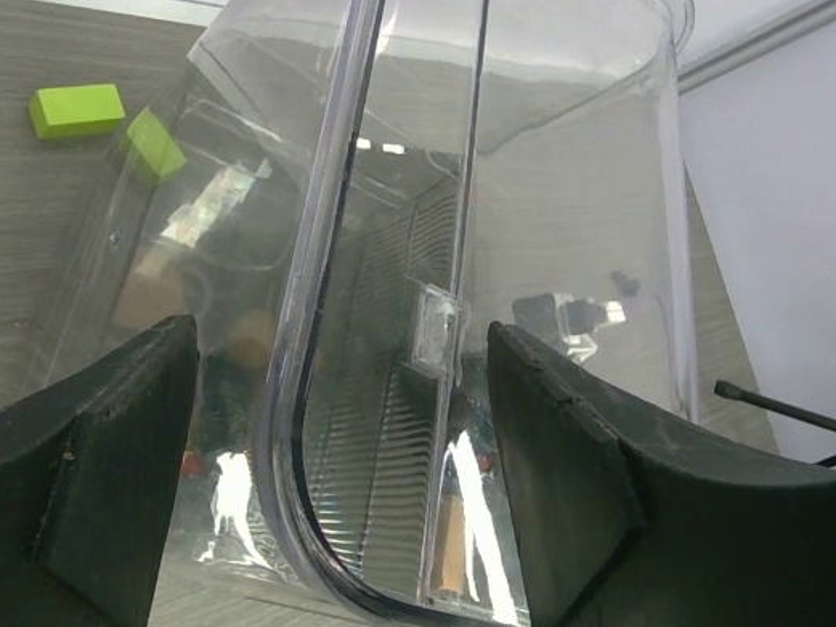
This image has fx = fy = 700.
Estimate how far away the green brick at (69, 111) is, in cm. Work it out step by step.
True span ≈ 5.5 cm
Endpoints: (31, 115), (122, 107)
Span in the image = √((122 - 31)² + (115 - 107)²) = 91 px
Distance = focal length × true span / span in the image = 700 × 5.5 / 91 = 42.3 cm
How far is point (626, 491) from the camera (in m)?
0.07
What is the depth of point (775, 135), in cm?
88.1
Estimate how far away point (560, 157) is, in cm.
24.3
